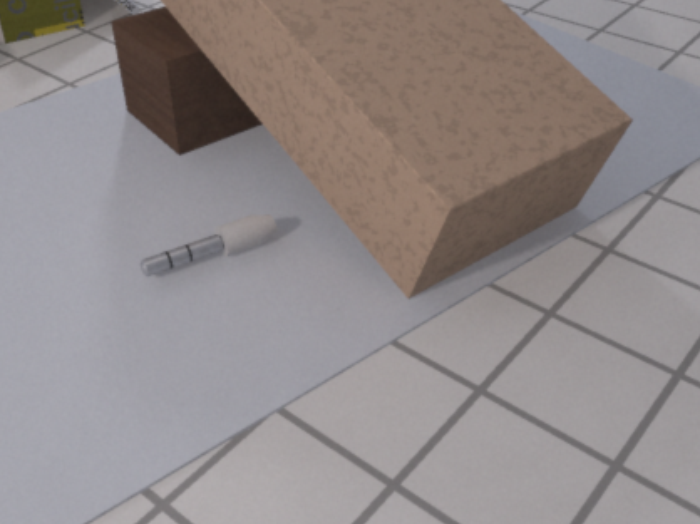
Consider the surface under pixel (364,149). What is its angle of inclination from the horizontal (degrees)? 90 degrees.
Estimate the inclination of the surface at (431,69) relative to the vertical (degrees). 71 degrees.
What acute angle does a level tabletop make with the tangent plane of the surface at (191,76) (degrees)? 90 degrees.
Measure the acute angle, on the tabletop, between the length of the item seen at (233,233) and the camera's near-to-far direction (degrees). 59 degrees.
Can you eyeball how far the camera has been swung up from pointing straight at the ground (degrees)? 51 degrees.
